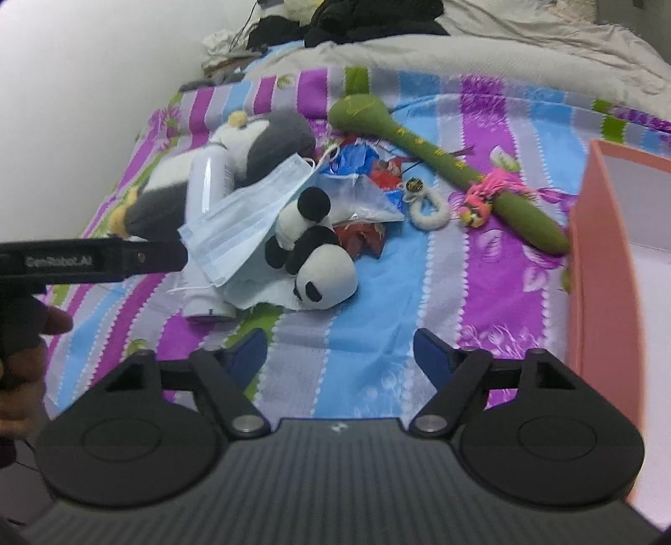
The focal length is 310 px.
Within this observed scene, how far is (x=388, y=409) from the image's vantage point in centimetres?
21.9

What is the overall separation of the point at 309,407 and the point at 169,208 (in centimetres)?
29.3

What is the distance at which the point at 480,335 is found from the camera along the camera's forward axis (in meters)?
0.238

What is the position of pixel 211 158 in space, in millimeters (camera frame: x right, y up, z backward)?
(-155, 125, -341)

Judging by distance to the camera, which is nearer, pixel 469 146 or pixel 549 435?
pixel 549 435

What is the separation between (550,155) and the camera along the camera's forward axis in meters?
0.348

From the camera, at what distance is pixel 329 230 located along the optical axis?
0.949 feet

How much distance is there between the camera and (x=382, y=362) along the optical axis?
9.48 inches

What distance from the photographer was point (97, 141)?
0.937 meters

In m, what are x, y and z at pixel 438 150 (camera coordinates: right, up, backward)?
(0.127, 0.144, -0.371)

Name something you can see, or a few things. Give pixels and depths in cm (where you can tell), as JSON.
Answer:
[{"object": "long green plush stick", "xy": [440, 164], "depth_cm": 36.5}, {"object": "pink box", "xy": [604, 260], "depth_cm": 15.9}, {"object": "small white ring charm", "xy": [427, 210]}]

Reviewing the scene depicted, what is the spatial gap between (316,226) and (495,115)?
36.9 cm

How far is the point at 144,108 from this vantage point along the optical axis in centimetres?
114.4

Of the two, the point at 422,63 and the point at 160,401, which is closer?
the point at 160,401

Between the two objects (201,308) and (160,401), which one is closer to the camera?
(160,401)

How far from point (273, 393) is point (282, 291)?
0.352 ft

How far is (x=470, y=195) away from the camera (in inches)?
12.28

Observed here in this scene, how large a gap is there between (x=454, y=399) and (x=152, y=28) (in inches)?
72.34
